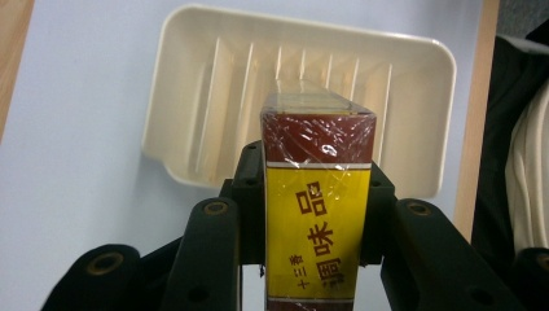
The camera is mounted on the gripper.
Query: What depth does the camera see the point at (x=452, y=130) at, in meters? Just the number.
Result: 0.311
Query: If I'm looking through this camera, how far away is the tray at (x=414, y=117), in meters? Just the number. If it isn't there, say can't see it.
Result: 0.263
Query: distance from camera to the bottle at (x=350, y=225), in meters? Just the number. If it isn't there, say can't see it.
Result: can't see it
